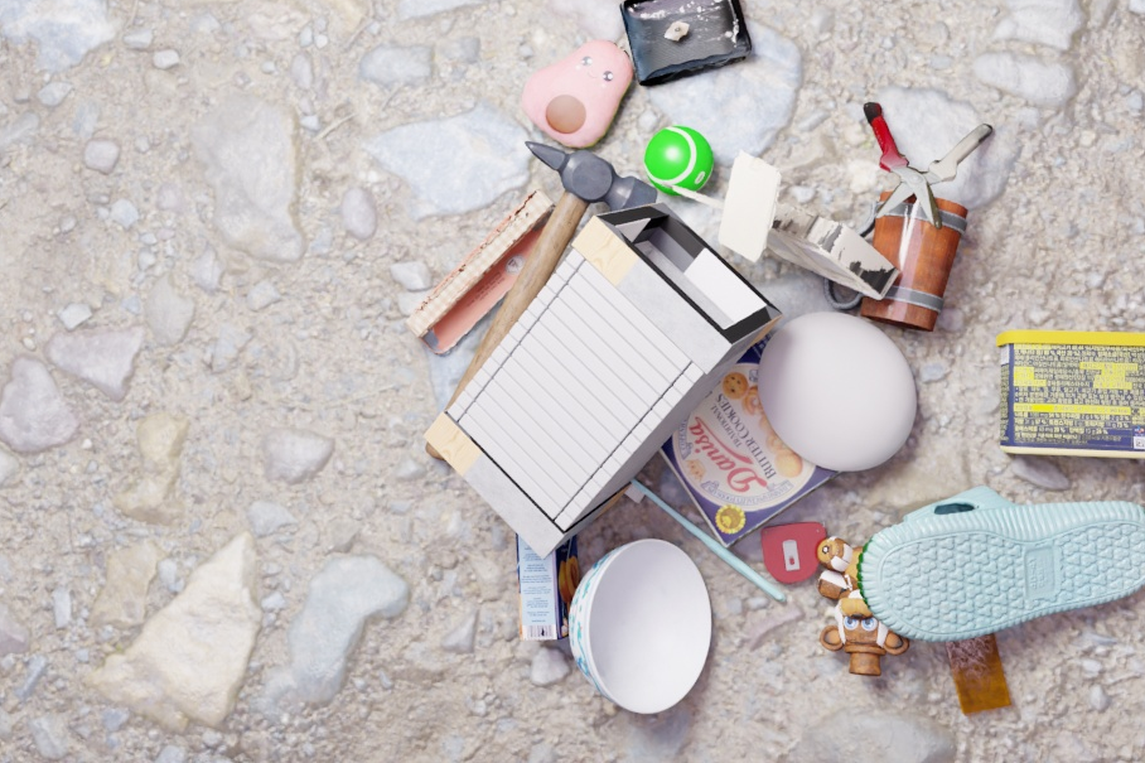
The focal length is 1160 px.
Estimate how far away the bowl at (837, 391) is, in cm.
101.3
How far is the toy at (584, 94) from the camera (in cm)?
111.0
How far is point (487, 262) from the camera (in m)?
1.069
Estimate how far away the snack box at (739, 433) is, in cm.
104.8
